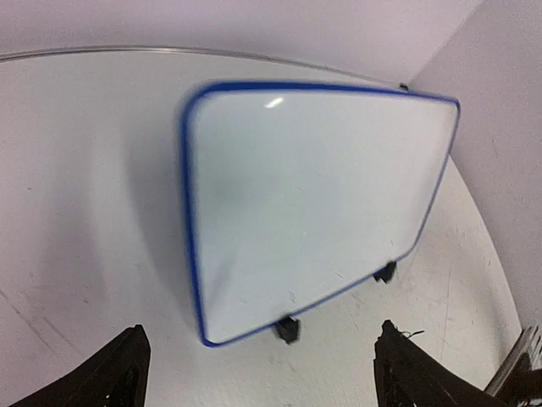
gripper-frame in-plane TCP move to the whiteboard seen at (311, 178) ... right 3 centimetres / up 2 centimetres
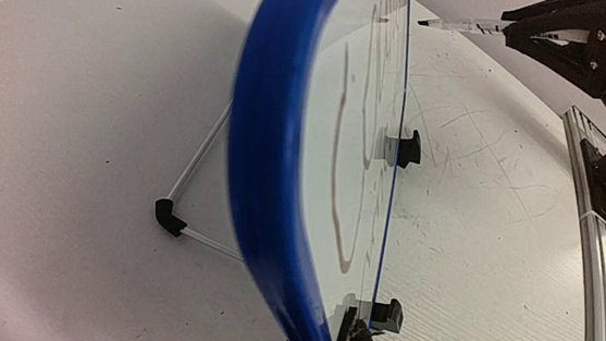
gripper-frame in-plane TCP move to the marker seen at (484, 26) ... right 10 centimetres / up 6 centimetres
